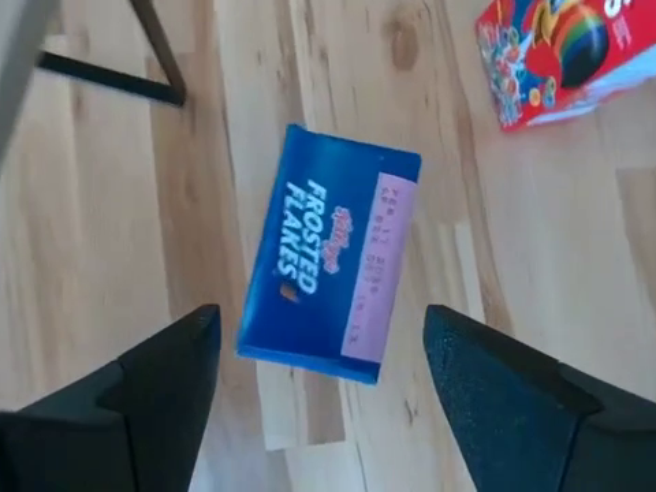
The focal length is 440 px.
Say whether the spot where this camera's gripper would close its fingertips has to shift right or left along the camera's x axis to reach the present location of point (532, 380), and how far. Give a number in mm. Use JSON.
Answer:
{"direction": "right", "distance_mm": 32}

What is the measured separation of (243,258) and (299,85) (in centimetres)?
10.6

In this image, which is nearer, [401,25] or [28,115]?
[28,115]

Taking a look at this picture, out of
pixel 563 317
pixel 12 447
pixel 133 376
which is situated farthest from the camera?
pixel 563 317

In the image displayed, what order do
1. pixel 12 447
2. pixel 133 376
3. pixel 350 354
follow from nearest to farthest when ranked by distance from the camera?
pixel 12 447
pixel 133 376
pixel 350 354

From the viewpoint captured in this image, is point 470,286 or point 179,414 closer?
point 179,414

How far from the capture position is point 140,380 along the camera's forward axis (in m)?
0.06

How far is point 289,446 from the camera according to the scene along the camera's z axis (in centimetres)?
23.8

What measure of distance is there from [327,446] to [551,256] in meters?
0.17

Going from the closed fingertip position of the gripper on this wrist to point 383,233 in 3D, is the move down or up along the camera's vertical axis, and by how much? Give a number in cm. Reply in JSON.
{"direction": "up", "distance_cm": 2.4}

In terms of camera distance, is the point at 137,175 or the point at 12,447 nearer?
the point at 12,447

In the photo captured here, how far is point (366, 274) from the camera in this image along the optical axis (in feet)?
0.42

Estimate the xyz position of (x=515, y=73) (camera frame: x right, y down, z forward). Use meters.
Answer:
(0.100, -0.093, 0.247)

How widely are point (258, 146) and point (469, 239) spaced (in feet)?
0.43

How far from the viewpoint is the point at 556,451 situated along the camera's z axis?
0.07 meters

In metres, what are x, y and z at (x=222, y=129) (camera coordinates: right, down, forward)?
(-0.061, -0.067, 0.250)

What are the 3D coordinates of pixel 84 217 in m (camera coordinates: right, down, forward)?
(-0.136, -0.016, 0.235)

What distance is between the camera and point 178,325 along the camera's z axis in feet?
0.29

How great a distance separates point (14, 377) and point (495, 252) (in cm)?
27.6

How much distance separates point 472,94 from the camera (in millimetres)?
272

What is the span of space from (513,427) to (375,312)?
0.190ft

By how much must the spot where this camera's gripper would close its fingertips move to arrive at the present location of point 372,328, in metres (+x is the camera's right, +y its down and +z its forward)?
(0.012, 0.004, 0.019)

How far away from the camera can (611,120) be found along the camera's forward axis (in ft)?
0.92

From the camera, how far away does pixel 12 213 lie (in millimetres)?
229

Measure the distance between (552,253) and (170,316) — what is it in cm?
22.2

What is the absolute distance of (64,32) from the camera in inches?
9.55

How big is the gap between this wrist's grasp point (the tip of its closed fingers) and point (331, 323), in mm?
17
